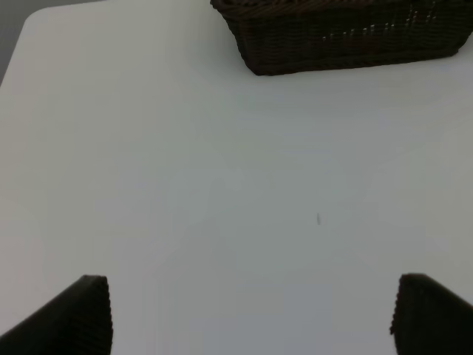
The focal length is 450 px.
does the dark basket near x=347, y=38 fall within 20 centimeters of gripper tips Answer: No.
